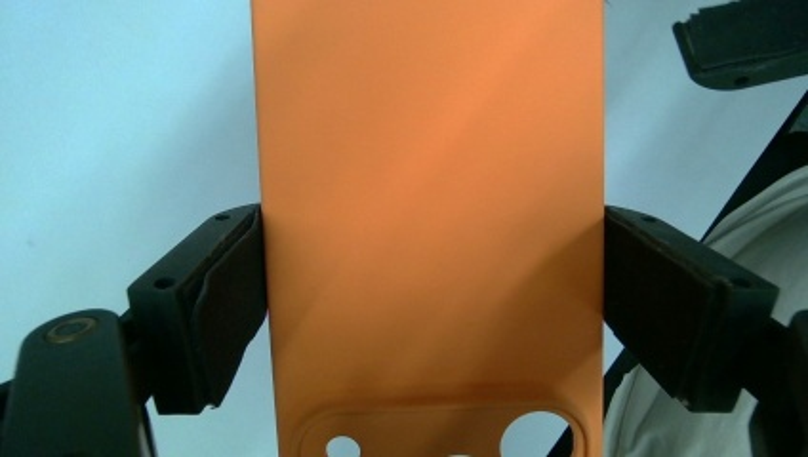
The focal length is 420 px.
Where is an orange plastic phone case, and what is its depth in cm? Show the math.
Position in the image: (429, 99)
Edges: (265, 228), (601, 228)
Span in the image = 601 − 265 = 336 px
True span ≈ 6.8 cm
Depth = focal length × true span / span in the image = 420 × 6.8 / 336 = 8.5 cm
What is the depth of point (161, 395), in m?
0.064
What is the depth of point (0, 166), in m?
0.190
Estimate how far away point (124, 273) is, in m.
0.197
